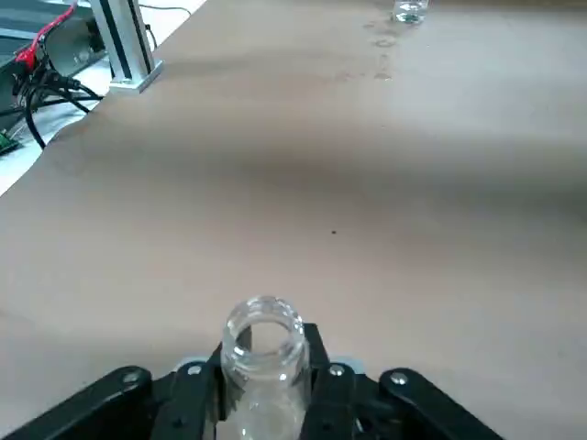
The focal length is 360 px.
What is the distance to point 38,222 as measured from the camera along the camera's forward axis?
0.30 m

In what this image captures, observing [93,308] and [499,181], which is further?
[499,181]

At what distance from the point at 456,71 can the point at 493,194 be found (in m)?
0.26

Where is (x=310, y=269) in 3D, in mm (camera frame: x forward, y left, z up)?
(269, -12, -34)

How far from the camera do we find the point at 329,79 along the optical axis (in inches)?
18.98

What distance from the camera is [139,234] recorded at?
0.29 m

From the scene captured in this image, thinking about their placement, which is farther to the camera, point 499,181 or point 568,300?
point 499,181

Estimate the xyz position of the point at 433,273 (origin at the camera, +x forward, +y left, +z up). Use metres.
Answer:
(0.269, -0.105, -0.037)

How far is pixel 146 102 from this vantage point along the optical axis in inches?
17.06

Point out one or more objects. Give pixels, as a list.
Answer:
- clear sample vial [263, 353]

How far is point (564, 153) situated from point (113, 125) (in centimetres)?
49.4

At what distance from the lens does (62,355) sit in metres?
0.22

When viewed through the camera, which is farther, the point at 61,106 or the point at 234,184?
the point at 61,106

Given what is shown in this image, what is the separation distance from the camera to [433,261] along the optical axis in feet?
0.91

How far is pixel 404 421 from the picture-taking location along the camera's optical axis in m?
0.09

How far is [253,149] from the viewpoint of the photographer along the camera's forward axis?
37.0 cm

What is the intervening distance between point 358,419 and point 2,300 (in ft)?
0.89

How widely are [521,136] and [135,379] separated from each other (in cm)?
44.6
